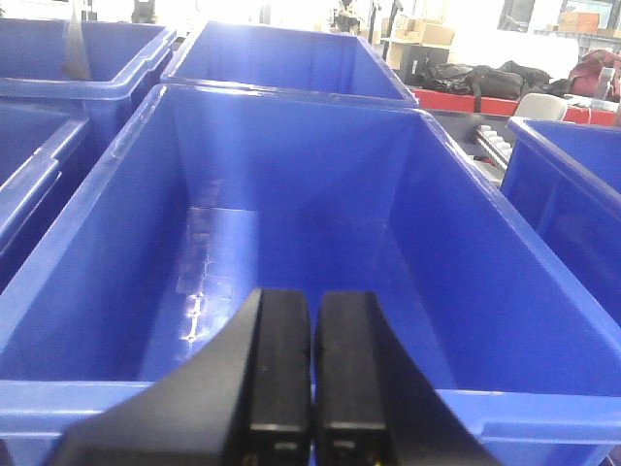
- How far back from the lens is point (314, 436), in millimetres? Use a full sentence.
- Point (314, 436) sits 76 millimetres from the camera.
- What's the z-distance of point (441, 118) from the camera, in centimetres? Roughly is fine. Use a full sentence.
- The distance between the lens and point (441, 118) is 110 centimetres.
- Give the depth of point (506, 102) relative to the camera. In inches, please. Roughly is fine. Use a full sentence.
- Point (506, 102) has a depth from the camera of 88 inches.
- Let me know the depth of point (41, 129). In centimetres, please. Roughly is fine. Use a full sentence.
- The depth of point (41, 129) is 49 centimetres.
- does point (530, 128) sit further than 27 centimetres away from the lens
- Yes.
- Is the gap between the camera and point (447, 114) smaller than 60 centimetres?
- No.
